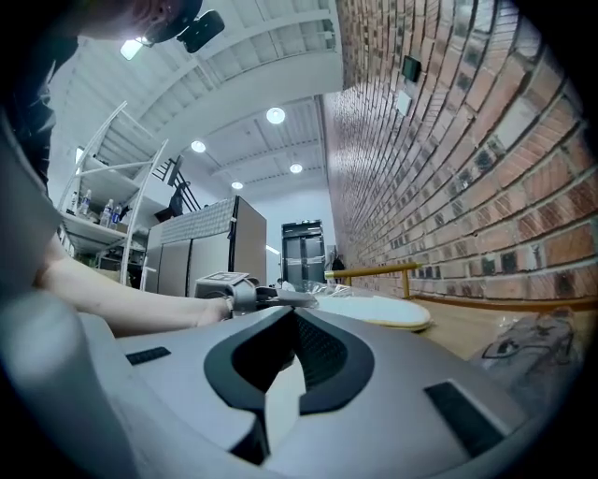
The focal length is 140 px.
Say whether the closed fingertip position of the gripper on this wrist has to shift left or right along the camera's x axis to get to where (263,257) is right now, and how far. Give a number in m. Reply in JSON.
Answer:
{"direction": "left", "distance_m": 0.491}

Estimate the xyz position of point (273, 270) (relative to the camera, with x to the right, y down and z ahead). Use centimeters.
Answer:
(-92.0, 148.0, 615.3)

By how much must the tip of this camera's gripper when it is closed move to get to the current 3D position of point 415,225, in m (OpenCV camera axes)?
(0.566, -0.107, 0.427)

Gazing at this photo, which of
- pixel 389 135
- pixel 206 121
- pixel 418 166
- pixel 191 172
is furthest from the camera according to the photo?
pixel 191 172

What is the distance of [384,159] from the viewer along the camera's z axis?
28.30 inches

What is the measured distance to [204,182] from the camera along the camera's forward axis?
5.64 m

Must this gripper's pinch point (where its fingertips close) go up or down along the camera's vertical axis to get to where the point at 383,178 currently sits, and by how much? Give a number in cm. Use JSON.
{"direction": "up", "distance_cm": 43.9}

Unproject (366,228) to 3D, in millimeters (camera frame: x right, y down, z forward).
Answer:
(737, -89, 1337)

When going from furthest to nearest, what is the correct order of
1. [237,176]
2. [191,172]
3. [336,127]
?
[237,176], [191,172], [336,127]

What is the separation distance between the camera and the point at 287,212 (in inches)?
264.28

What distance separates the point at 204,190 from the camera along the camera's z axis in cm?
562.8

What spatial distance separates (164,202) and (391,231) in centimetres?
464.1

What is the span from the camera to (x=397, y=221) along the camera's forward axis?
2.304ft

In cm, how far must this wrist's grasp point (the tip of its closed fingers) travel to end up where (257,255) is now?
207.0

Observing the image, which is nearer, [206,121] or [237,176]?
[206,121]

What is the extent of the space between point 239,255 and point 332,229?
498.8 centimetres

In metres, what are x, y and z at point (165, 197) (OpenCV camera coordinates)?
(-3.429, -1.063, 2.943)

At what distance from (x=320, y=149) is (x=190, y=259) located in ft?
18.62

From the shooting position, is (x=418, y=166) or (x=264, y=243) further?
(x=264, y=243)

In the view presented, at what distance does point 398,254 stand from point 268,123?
5.78 metres

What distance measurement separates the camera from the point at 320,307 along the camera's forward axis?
0.22 metres

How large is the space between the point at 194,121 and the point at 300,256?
6655 millimetres

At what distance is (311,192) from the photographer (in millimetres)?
6663

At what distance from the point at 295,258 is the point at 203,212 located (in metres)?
4.79

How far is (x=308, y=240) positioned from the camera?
20.743 ft

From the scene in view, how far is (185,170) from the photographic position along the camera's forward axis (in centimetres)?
460.5

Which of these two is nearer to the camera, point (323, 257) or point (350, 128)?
point (350, 128)
